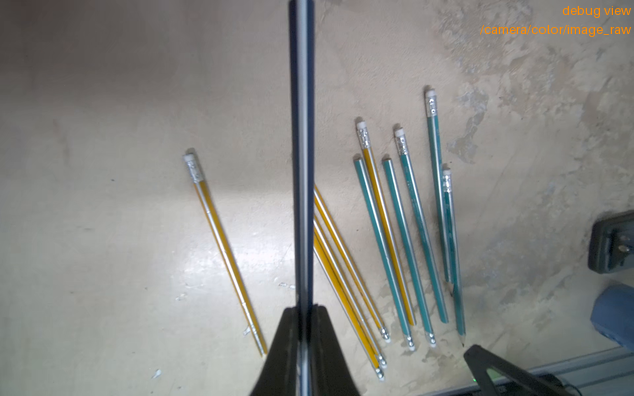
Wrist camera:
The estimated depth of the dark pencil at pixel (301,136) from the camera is 0.06 meters.
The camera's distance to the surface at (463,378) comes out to 0.24 meters.
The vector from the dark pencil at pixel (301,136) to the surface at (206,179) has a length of 0.12 meters.
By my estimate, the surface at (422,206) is 0.19 meters from the camera.
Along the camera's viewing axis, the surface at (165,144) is 0.15 meters out.
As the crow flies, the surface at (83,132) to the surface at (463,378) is 0.40 meters.
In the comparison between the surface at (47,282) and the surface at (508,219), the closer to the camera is the surface at (47,282).
